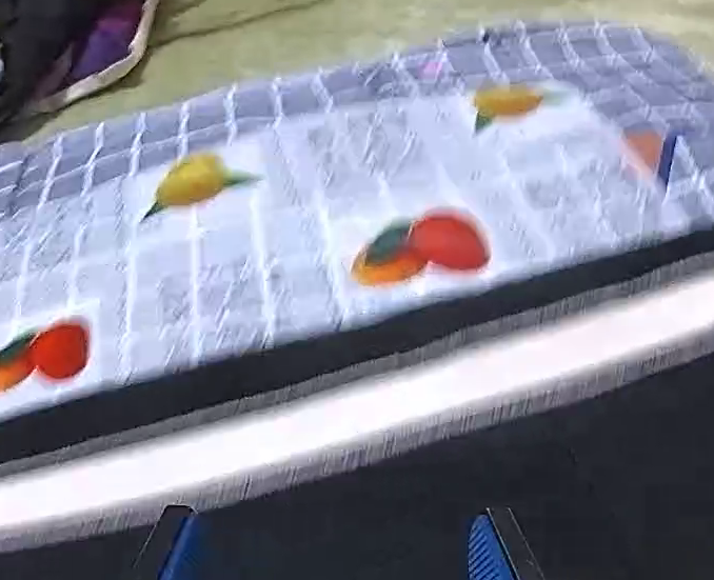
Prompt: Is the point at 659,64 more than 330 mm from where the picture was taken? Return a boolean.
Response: True

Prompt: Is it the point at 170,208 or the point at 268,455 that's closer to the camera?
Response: The point at 268,455.

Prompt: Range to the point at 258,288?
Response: Approximately 380 mm.

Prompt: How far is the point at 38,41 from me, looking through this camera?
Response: Approximately 601 mm.

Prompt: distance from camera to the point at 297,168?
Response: Approximately 458 mm.

